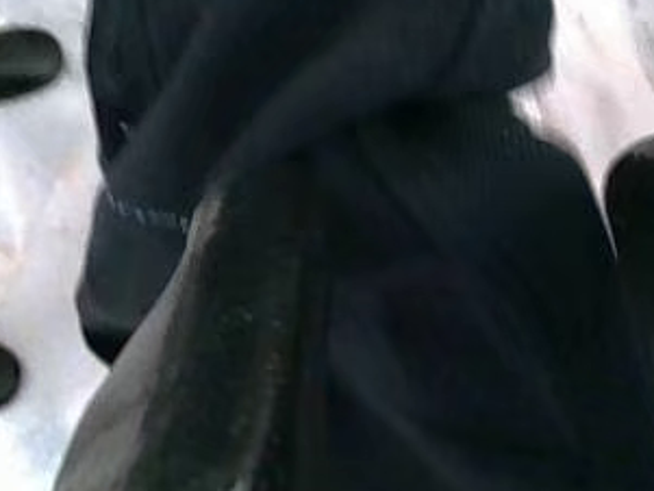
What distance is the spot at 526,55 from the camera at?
9.8 cm
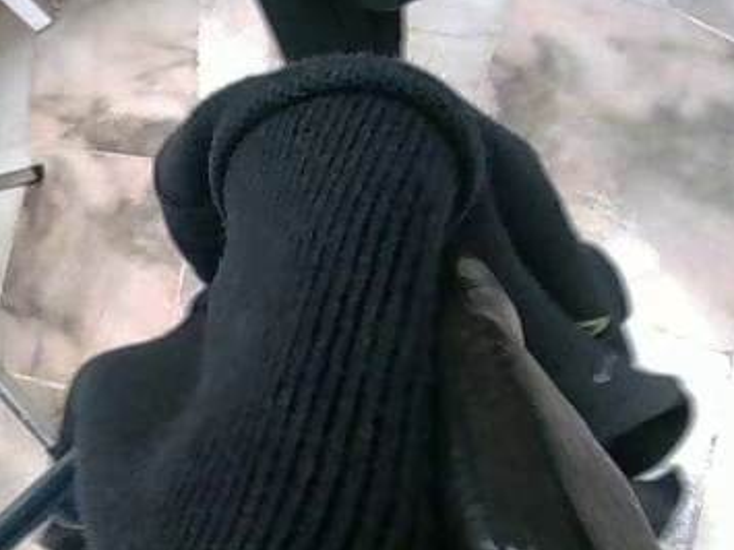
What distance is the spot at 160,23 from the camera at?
120.5 cm
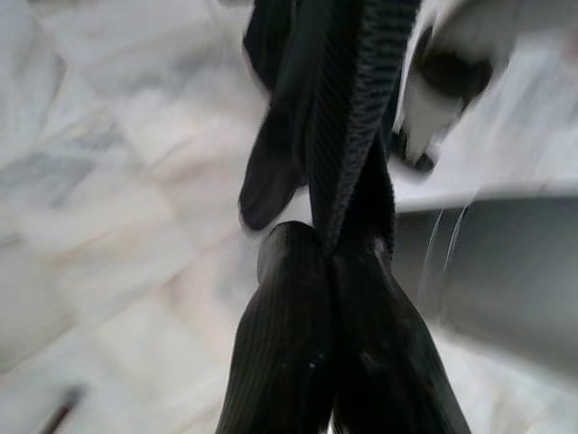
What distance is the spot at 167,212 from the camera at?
70.7 cm
